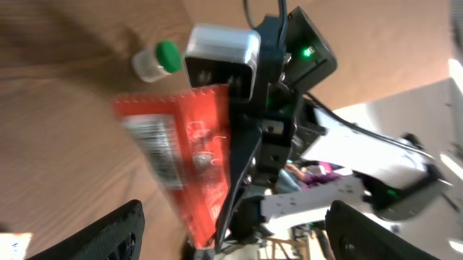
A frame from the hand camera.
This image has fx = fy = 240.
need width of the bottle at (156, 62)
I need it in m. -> 0.062 meters
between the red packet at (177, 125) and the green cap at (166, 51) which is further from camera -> the green cap
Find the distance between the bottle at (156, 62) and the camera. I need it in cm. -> 47.3 centimeters
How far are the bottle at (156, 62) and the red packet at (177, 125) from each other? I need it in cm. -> 44.0 centimeters
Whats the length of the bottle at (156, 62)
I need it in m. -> 0.103 meters
